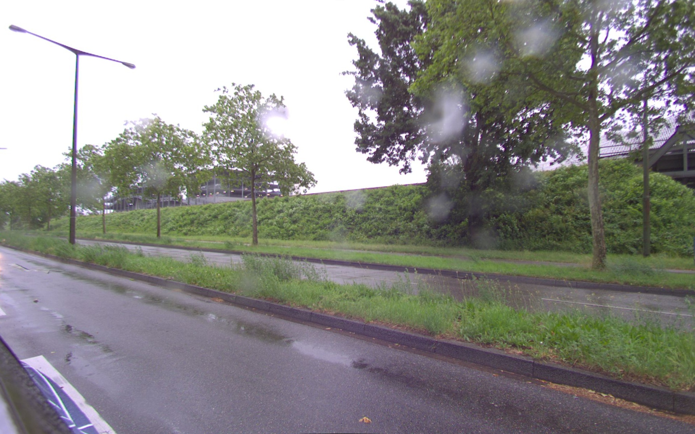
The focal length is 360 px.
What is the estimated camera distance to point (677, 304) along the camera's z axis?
28.8 feet

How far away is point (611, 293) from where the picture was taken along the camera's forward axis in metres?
9.63

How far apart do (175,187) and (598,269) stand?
99.6 feet

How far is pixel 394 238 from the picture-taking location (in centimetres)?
2971

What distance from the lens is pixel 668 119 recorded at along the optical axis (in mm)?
13515

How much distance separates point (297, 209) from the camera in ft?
138

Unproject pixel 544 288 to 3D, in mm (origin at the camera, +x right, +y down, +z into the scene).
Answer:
(5869, 2037, 10464)

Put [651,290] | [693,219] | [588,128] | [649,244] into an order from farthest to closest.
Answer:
[693,219], [649,244], [588,128], [651,290]

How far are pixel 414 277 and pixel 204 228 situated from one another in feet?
156

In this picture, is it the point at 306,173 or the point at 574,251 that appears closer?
the point at 574,251

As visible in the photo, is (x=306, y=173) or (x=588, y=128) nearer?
(x=588, y=128)

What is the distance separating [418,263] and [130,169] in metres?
27.0

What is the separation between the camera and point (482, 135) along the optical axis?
2028 centimetres

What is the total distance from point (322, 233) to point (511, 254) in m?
18.9

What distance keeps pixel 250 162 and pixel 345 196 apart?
1771 centimetres

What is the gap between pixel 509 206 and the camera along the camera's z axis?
2333 centimetres

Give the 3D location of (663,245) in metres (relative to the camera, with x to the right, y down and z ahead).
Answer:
(16.11, 1.43, 18.11)

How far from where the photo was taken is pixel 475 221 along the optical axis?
2436cm

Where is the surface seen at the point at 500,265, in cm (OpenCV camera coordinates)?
(621, 189, 1414)

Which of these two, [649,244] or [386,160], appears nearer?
[649,244]

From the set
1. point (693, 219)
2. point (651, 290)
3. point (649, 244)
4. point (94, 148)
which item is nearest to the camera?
point (651, 290)

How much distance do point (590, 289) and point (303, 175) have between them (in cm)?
1722

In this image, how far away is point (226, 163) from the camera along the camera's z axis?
2408 centimetres
